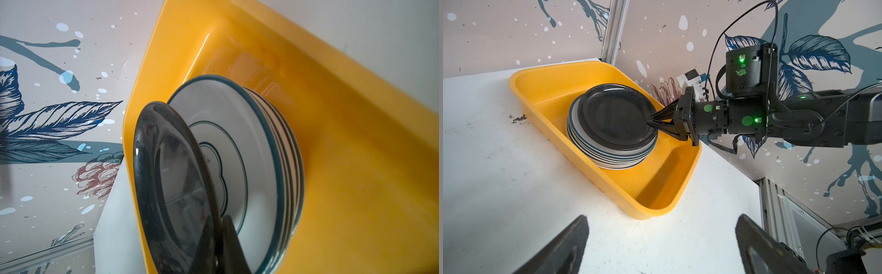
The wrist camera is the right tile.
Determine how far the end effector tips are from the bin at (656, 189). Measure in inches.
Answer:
9.4
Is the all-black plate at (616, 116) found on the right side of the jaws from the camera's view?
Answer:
no
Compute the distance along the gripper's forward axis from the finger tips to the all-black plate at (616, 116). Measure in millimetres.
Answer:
244
